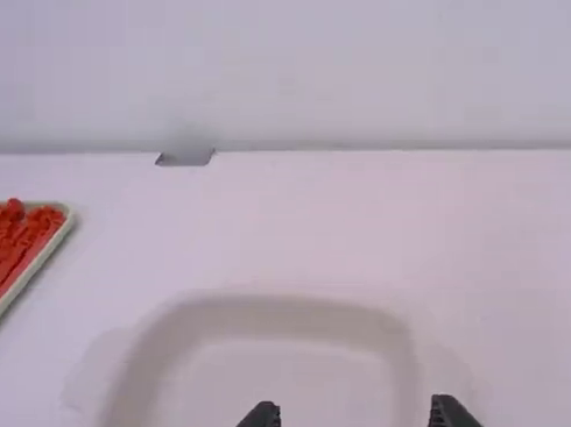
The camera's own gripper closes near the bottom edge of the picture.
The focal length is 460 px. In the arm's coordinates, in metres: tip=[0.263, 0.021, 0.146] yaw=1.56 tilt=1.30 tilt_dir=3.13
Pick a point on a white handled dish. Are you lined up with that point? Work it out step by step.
White handled dish: at (259, 379)
Spot straight below the gripper: below the image
Error right in the image: about -0.071 m
Error up in the image: about 0.131 m
Image right, in the arm's axes = (cos(yaw), sin(yaw)) = (cos(1.56), sin(1.56)) = (0.011, 1.000)
Image up, in the arm's axes = (-sin(yaw), cos(yaw)) = (-1.000, 0.011)
Move = error right * image right + error up * image up = -0.071 * (0.011, 1.000) + 0.131 * (-1.000, 0.011) = (-0.132, -0.070) m
Target = tip + move = (0.263, 0.021) + (-0.132, -0.070) = (0.131, -0.049) m
Distance to move = sqrt((-0.132)^2 + (-0.070)^2) = 0.149 m
Lined up (within 0.02 m)? 0.149 >= 0.02, so no
